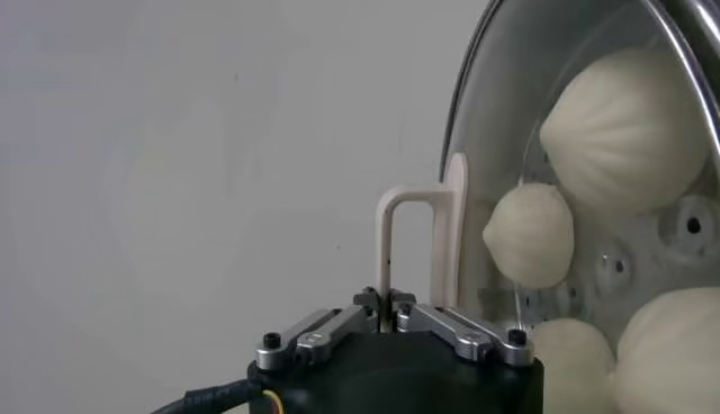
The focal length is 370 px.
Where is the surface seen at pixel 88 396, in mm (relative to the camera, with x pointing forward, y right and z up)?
(557, -419, -283)

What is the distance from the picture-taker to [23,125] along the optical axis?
0.472 metres

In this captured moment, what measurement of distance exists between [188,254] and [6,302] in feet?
0.867

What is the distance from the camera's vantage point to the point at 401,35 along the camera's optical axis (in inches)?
18.16

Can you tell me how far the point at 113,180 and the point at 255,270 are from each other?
224 millimetres

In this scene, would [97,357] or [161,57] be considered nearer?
[161,57]

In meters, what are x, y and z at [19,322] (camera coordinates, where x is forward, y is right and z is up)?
(0.524, -0.492, -0.159)

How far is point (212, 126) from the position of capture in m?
0.481

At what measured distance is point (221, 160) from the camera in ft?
1.609

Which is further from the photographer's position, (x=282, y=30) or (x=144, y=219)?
(x=144, y=219)

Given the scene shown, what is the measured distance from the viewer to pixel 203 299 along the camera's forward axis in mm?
533

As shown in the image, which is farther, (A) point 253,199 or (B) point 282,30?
(A) point 253,199

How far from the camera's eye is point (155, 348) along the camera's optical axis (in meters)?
0.545

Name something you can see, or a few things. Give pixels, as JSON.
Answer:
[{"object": "round glass lid", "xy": [456, 125]}]

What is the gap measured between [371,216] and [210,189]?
0.726 ft

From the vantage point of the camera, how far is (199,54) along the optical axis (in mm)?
462

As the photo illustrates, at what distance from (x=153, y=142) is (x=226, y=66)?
13.9 cm

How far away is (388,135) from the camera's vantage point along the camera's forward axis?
1.606ft
